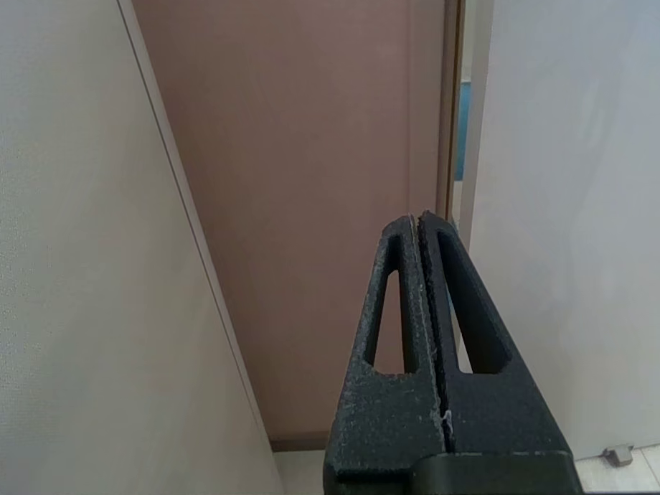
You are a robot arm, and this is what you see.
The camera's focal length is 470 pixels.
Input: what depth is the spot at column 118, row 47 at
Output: 34.4 centimetres
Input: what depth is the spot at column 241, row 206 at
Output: 58.3 centimetres
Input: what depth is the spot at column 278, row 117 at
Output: 51.8 centimetres
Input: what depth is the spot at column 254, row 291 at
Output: 66.3 centimetres
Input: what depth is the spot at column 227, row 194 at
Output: 57.3 centimetres
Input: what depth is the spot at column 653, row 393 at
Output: 69.2 centimetres
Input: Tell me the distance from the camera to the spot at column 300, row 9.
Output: 45.7 centimetres
